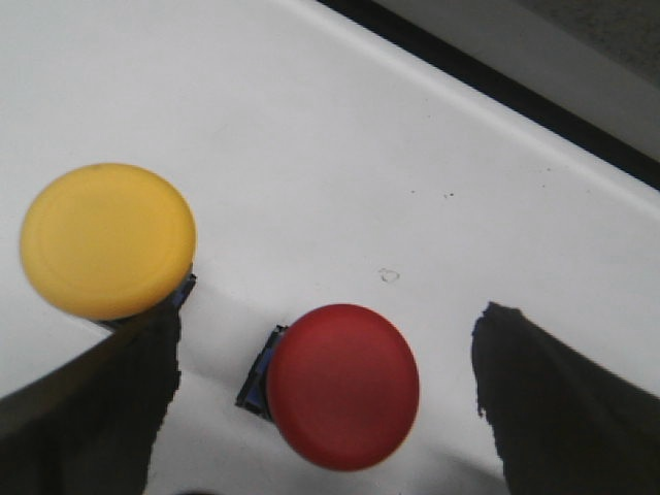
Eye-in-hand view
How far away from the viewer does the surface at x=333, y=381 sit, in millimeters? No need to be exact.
125 mm
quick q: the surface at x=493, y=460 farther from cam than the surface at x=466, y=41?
No
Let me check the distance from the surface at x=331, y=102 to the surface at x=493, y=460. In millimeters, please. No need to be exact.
171 mm
